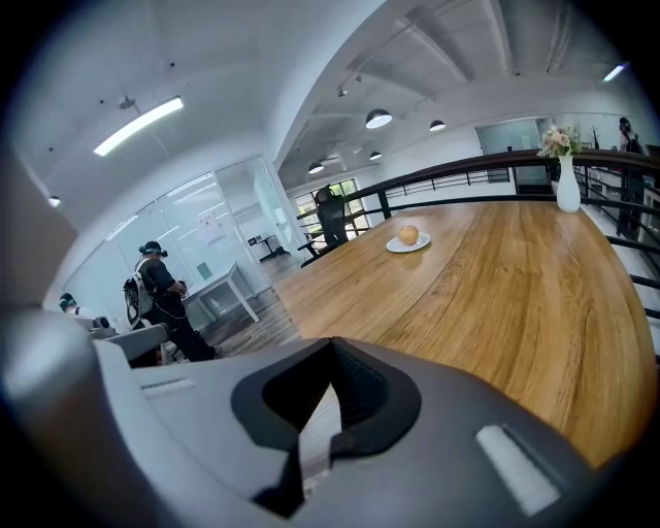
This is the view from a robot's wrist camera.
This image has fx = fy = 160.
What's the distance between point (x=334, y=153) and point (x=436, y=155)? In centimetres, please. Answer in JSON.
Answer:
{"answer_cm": 384.9}
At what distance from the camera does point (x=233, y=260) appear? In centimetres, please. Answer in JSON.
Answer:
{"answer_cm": 248.4}
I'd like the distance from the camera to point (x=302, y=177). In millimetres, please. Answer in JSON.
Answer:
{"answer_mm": 5578}
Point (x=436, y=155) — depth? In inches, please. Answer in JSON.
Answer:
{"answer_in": 173.8}
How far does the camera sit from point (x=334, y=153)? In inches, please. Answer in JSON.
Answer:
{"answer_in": 205.3}
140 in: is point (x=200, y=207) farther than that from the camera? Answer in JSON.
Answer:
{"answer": false}
